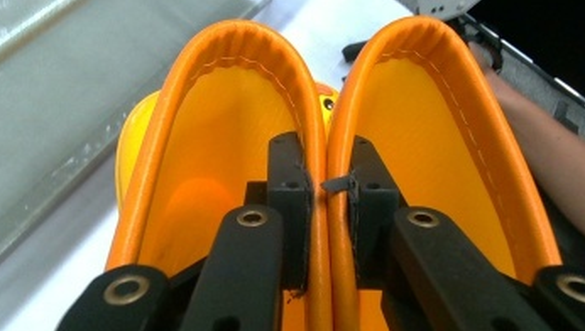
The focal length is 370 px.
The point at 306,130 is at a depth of 108 millimetres.
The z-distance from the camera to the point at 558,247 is 470 millimetres.
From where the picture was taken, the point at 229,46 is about 145 millimetres away.
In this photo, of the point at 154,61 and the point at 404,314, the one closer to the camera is the point at 404,314.
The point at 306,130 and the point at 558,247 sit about 512 millimetres from each other.
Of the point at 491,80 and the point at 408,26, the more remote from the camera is the point at 491,80.
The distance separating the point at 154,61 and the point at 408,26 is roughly 330 millimetres.
